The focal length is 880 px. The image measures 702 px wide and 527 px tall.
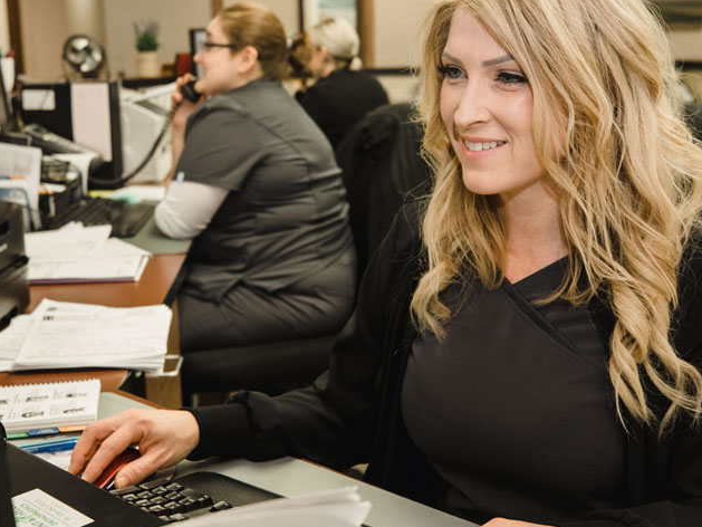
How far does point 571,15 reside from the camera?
1.11m

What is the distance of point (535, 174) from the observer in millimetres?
1171

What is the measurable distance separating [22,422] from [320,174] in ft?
5.24

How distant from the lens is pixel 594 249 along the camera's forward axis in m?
1.15

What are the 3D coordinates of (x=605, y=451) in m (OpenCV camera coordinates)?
(0.32, 0.24, 1.12)

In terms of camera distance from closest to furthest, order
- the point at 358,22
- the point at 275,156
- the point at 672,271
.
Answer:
the point at 672,271 → the point at 275,156 → the point at 358,22

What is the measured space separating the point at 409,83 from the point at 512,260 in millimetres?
3901

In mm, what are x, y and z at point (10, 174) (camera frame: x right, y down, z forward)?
(-980, -256, 2481)

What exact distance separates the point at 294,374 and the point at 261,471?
141cm

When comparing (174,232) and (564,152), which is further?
(174,232)

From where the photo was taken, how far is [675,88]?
124cm

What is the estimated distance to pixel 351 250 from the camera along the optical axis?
112 inches

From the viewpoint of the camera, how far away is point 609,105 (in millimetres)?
1132

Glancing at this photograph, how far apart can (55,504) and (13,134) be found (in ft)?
8.01

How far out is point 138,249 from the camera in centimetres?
244

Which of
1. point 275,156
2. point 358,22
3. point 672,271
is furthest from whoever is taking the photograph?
point 358,22

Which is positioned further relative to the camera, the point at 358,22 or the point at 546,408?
the point at 358,22

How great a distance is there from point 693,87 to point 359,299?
5.34 meters

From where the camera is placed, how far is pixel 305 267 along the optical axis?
2.65 metres

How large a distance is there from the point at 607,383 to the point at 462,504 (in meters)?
0.26

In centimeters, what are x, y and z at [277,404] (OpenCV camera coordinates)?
(-10, 20, 122)

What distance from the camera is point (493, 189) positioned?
1.17 m

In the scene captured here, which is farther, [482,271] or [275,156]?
[275,156]
